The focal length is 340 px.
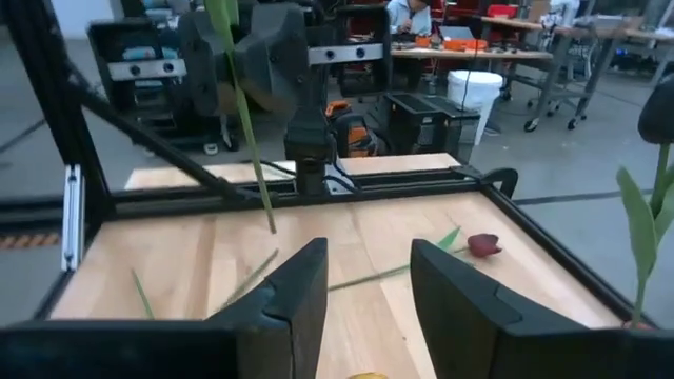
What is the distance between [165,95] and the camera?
8.97 inches

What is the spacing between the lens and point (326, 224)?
599 millimetres

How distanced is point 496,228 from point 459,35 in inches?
124.89

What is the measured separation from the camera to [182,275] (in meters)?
0.481

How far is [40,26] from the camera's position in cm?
41.8

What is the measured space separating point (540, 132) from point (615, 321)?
3561mm

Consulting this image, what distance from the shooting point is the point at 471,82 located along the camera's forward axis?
8.873 feet

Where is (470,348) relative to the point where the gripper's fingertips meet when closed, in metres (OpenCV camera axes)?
(0.016, 0.013, -0.042)

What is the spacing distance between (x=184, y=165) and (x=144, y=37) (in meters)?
0.381

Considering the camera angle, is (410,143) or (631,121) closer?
(410,143)

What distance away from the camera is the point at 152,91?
22.3 centimetres

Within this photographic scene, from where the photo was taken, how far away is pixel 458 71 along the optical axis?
316.9cm

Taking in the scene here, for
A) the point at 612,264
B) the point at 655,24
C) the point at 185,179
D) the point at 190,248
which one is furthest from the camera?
the point at 655,24

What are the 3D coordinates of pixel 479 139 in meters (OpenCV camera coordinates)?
(1.327, -0.490, 3.213)

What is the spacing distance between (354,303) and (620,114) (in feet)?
16.557

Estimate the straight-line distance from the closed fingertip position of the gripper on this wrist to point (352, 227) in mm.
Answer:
487

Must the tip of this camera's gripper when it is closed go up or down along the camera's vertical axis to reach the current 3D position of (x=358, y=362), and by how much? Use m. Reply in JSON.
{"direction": "down", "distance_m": 0.176}

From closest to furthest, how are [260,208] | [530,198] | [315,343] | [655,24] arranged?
[315,343] < [260,208] < [530,198] < [655,24]

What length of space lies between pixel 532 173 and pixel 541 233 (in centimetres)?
242.9

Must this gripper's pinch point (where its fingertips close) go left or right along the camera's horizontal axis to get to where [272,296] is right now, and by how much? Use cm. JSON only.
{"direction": "left", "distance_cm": 2.4}

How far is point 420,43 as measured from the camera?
3.080 meters

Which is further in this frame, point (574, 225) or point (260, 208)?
point (574, 225)

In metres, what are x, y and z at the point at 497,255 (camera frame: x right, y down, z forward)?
(0.259, 0.105, 0.556)

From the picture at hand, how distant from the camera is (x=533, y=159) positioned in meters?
2.907

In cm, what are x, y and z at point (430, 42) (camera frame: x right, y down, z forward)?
(82.3, -134.6, 307.1)

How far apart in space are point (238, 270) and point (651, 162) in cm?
379.1
